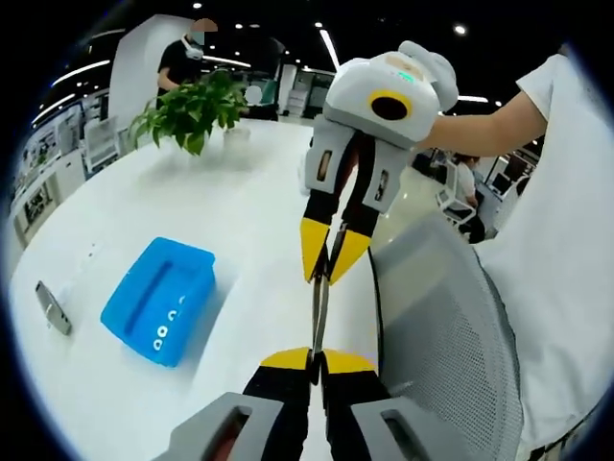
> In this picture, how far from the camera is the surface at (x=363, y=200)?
143mm
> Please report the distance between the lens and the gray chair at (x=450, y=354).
204mm
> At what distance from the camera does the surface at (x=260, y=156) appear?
705mm
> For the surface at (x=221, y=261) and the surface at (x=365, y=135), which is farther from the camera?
The surface at (x=221, y=261)
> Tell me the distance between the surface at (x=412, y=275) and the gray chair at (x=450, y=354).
167mm
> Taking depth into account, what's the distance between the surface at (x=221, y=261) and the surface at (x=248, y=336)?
141mm
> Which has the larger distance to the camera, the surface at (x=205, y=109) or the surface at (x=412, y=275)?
The surface at (x=205, y=109)
